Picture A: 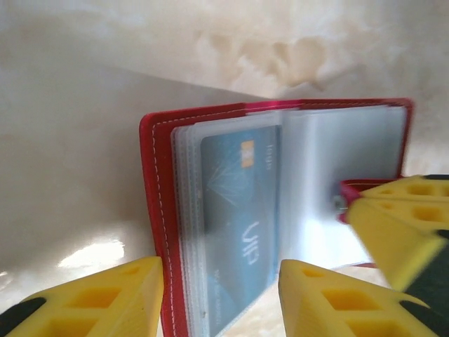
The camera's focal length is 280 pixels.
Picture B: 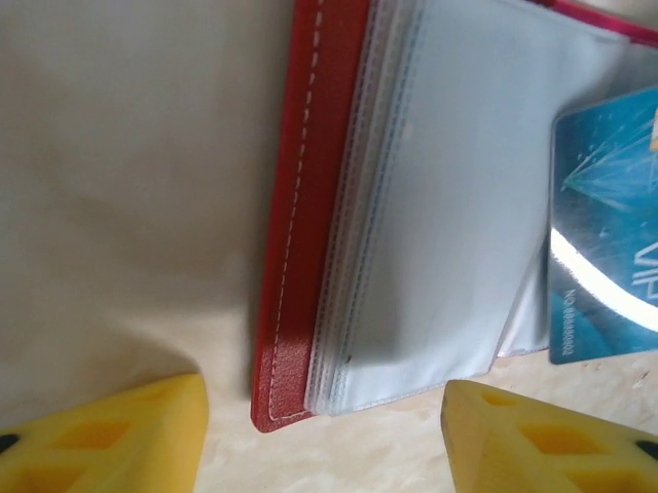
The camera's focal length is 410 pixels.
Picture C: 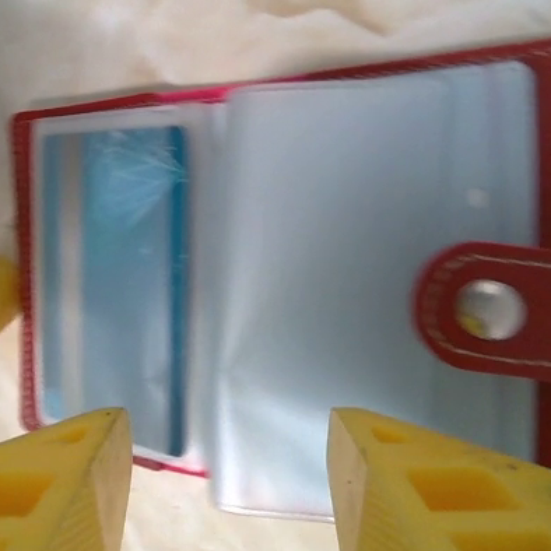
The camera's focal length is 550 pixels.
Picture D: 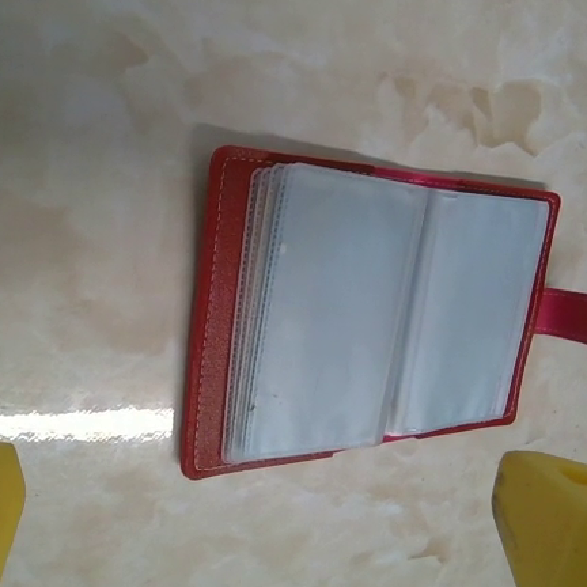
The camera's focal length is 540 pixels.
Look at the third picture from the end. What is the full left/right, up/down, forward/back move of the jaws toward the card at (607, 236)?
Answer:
The fingertips need to go 77 mm right, 27 mm up and 31 mm forward.
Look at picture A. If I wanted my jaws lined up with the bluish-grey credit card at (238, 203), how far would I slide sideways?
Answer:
7 mm right, roughly.
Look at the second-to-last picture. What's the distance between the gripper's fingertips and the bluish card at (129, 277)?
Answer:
Roughly 67 mm.
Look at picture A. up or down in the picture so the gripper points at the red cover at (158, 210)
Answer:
Up, in its own frame.
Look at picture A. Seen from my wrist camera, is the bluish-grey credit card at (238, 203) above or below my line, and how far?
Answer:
Offset is 10 mm up.
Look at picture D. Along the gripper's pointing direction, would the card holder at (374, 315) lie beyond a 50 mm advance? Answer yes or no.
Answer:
yes
